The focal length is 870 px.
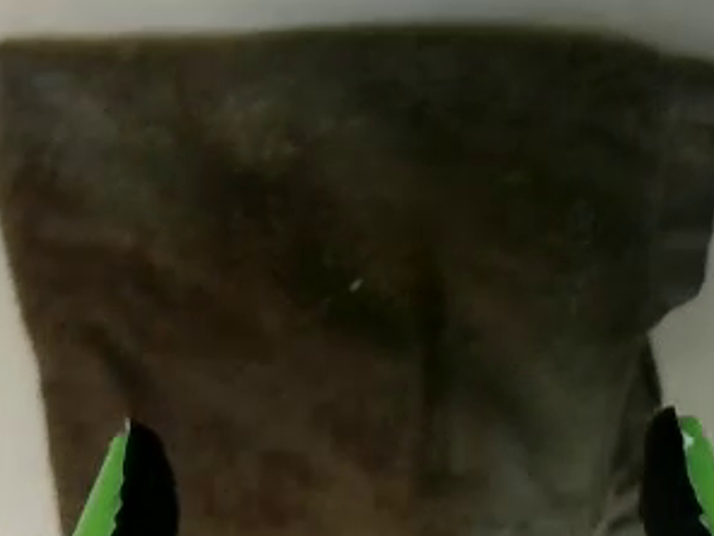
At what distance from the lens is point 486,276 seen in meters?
0.186

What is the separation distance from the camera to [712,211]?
0.178 metres

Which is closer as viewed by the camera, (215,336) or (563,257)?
(563,257)

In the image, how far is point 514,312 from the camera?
186mm

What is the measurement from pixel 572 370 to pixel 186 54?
0.350ft

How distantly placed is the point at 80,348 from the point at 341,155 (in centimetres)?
8.6

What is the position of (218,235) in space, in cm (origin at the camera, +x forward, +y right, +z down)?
(19.6, -3.1, -0.7)

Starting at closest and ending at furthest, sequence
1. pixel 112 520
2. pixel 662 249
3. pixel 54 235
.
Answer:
pixel 112 520 → pixel 662 249 → pixel 54 235

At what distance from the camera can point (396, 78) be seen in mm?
176

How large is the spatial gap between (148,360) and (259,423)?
0.102 feet

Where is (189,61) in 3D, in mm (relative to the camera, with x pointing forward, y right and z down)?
(182, -36, -43)

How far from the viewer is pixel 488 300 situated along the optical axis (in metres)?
0.187

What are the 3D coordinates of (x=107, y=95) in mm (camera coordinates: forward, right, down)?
(187, -55, -38)

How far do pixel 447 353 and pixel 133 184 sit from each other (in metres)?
0.080

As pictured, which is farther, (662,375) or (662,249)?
(662,375)

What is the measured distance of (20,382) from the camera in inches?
9.14

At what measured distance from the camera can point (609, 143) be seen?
17.2 cm

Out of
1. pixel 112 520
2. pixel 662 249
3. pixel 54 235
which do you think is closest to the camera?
pixel 112 520

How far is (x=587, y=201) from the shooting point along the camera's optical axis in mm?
176

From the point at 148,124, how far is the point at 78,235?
0.114 feet

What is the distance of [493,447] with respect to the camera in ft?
0.647

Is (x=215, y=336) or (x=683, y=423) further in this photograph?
(x=215, y=336)

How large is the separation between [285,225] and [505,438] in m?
0.068
